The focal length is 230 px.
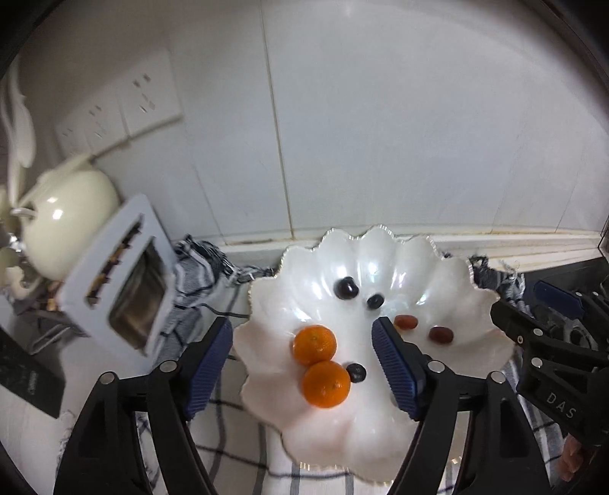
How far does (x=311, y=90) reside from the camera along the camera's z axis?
0.197 meters

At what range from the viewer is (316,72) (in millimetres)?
182

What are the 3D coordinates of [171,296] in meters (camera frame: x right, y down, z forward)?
(-0.188, 0.055, 0.298)

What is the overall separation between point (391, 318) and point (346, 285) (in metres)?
0.072

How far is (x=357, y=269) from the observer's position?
29.9 cm

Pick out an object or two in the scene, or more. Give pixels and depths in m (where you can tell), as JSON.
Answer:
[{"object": "checked cloth", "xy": [228, 457]}, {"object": "white scalloped dish", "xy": [380, 248], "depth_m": 0.297}, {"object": "cream teapot", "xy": [66, 217]}, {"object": "white toaster", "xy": [121, 274], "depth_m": 0.206}]

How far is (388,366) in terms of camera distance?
87mm

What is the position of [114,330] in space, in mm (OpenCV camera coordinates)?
(-201, 78, 183)

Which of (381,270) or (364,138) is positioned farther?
(381,270)

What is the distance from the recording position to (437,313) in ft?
0.836

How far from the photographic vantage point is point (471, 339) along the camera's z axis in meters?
0.206

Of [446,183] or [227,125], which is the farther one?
[446,183]

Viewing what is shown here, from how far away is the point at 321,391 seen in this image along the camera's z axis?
183mm

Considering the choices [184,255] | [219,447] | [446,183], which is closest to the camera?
[219,447]

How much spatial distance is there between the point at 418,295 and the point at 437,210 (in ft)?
0.414

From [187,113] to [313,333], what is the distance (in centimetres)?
28.1

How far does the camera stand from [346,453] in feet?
0.471

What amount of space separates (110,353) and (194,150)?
254 millimetres
